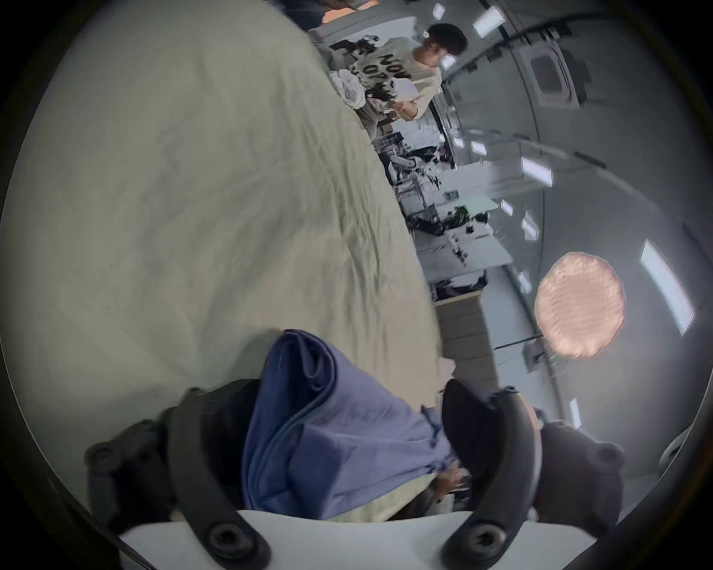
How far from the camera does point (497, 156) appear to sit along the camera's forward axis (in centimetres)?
502.9

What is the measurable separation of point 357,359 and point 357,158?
0.51 metres

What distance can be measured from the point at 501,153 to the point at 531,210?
7.372ft

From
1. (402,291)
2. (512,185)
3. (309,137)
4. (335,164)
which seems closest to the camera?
(309,137)

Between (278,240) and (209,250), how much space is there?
2.64 inches

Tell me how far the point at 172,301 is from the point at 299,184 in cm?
18.1

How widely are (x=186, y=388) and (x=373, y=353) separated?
250 mm

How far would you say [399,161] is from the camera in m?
3.65

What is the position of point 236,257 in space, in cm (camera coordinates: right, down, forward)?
(-7.5, -1.8, 11.7)

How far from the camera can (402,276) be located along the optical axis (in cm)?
62.5

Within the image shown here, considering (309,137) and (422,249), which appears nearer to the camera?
(309,137)

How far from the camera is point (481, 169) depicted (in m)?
4.76

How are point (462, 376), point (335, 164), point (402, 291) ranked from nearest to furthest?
point (335, 164)
point (402, 291)
point (462, 376)

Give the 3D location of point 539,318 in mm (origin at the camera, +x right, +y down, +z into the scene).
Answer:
(1450, 259, 1247)

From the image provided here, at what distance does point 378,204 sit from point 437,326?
106.0 centimetres

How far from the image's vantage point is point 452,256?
335.1 centimetres

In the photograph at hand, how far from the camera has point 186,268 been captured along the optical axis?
8.4cm

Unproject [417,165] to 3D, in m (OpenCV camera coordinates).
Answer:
(1.207, -2.401, 3.665)

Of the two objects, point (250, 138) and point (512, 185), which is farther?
point (512, 185)

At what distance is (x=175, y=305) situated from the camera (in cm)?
7.4

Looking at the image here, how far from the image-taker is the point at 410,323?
22.57 inches

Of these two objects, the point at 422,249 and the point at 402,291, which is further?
the point at 422,249

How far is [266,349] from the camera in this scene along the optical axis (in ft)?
0.40
